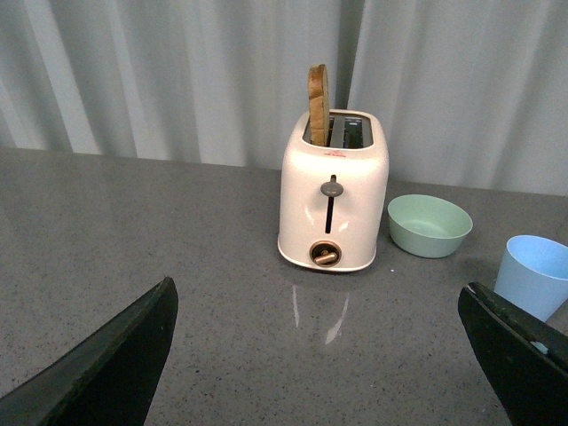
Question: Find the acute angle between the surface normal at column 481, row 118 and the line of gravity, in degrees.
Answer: About 87 degrees

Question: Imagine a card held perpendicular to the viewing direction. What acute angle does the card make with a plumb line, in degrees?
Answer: About 31 degrees

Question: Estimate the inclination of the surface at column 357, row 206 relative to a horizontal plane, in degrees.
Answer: About 86 degrees

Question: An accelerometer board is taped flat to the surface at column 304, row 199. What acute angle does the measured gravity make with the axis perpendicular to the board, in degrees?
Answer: About 88 degrees

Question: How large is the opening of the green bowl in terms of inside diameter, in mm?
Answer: About 121 mm

